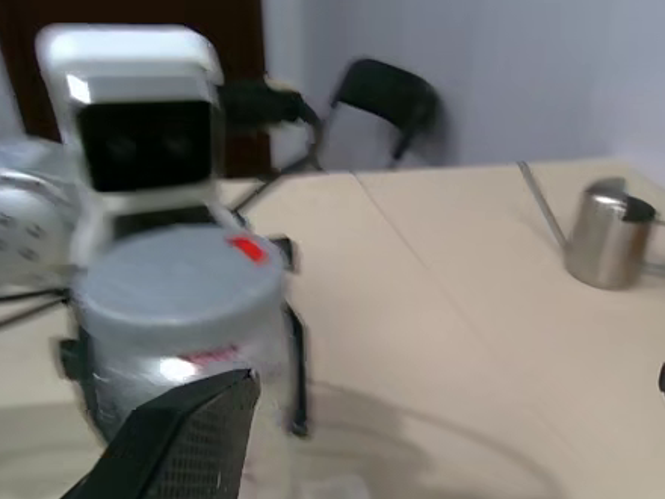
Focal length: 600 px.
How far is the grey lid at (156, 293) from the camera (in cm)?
15.6
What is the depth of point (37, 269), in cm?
26.6
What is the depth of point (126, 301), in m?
0.153
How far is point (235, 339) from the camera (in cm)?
16.2
